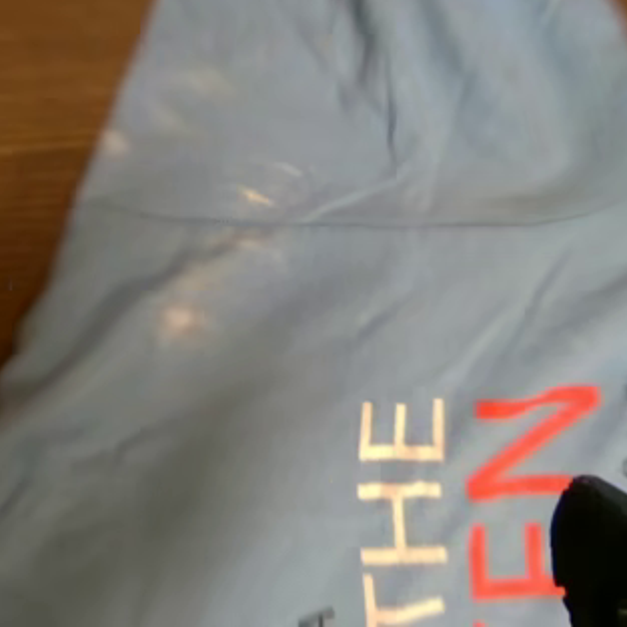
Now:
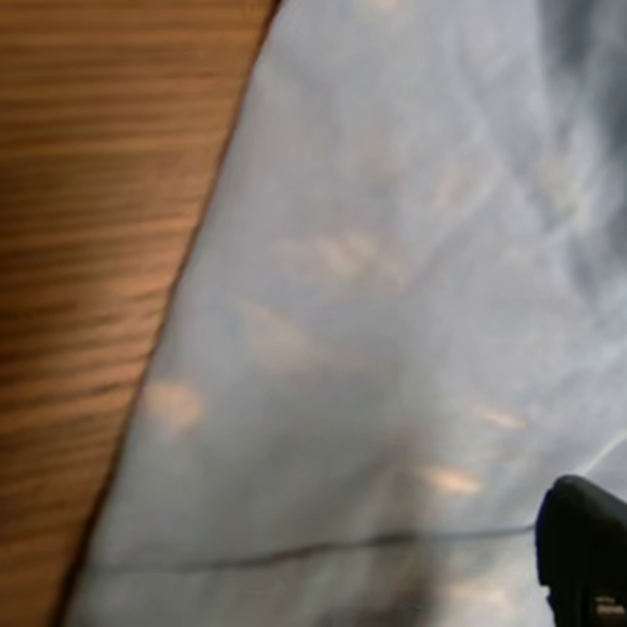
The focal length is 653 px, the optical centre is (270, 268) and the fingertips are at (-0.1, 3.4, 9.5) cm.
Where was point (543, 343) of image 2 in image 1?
[317, 133]
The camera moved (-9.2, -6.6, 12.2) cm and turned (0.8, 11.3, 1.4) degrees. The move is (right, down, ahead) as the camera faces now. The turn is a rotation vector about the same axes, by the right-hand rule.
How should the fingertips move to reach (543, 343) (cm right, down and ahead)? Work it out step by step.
Same point in image 1: (317, 133)
Lens distortion: small
Without the rotation = (317, 133) rotated by (-0.8, -11.3, -1.4) degrees = (185, 142)
Parallax in x = 185 - 543 = -358 px
Pixels from centre = 185 - 270 = -85 px
Depth = (focal length * move right - pixels from centre * move ahead) / parallax = (653 * (-9.2) - (-85) * 12.2) / (-358) = (-6007.6 - (-1037)) / (-358) = -4970.6 / (-358) = 13.9 cm
Right of the camera = (x - centre x) * depth / focal length = (543 - 270) * 13.9 / 653 = 5.8 cm
Down from the camera = (y - centre y) * depth / focal length = (343 - 268) * 13.9 / 653 = 1.6 cm
Offset = (right, down, depth) - fingertips = (5.8, 1.6, 13.9) - (-0.1, 3.4, 9.5) = (5.9, -1.8, 4.4) cm
If I closed now, would that point be between the fingertips? no
